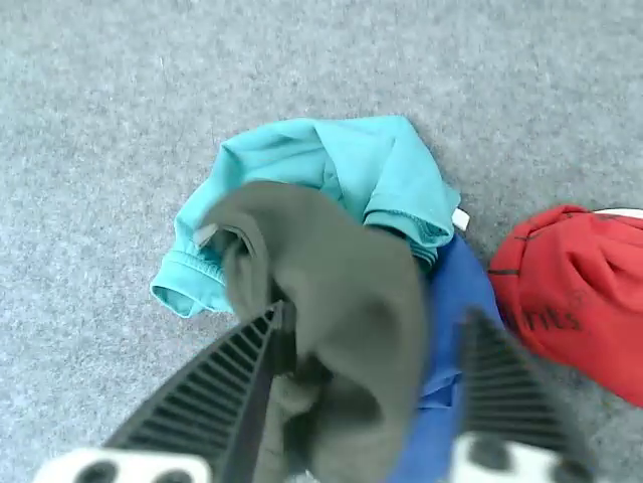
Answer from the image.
Q: closest to cam between the spot at [537, 258] and the spot at [16, 295]?
A: The spot at [537, 258].
Q: how far away is the spot at [295, 143] from the camera in this shot
Measure in centimetres.
A: Approximately 33.4 cm.
Q: How far away does the spot at [632, 35] sit from the point where this was shot? Measure in centimetres.
A: Approximately 35.3 cm.
Q: What's the distance to the spot at [618, 383] from the camera position? Measure in centimetres.
A: Approximately 25.6 cm.
Q: If you stretched a string from the spot at [16, 295] straight to the spot at [488, 373], how long would it be? Measure in centimetres.
A: Approximately 36.6 cm.
Q: What's farther from the viewpoint: the spot at [498, 141] or the spot at [488, 373]?
A: The spot at [498, 141].
Q: Measure the spot at [618, 383] to the spot at [632, 35], straight line. Measure in centimetres.
A: Approximately 27.1 cm.
